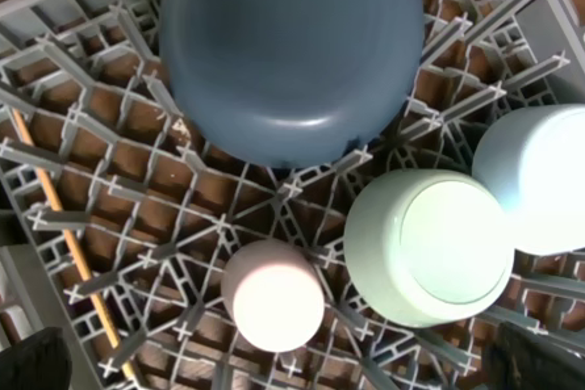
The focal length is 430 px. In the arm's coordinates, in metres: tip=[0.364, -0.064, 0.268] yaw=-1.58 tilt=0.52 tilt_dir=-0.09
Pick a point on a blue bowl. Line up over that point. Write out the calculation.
Blue bowl: pixel (291, 45)
Spot straight below the gripper: (258, 288)
Gap right in the image ≈ 0.021 m
Gap up in the image ≈ 0.157 m
Image right, in the arm's axes = (cos(yaw), sin(yaw)) = (cos(-1.58), sin(-1.58)) = (-0.009, -1.000)
Image up, in the arm's axes = (-sin(yaw), cos(yaw)) = (1.000, -0.009)
Move = gap right × image right + gap up × image up = 0.021 × (-0.009, -1.000) + 0.157 × (1.000, -0.009) = (0.157, -0.022) m
Goal = tip + move = (0.364, -0.064) + (0.157, -0.022) = (0.521, -0.086) m
Length of the move = √(0.157² + (-0.022)²) = 0.159 m
Lined up before the move (within 0.02 m)? 0.159 ≥ 0.02, so no
